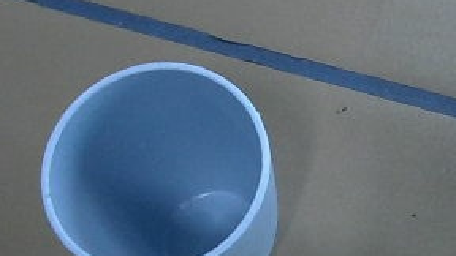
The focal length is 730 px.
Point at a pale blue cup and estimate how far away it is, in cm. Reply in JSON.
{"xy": [160, 195], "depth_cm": 33.7}
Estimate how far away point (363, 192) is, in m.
0.351
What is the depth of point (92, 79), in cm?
38.1
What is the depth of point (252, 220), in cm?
24.1
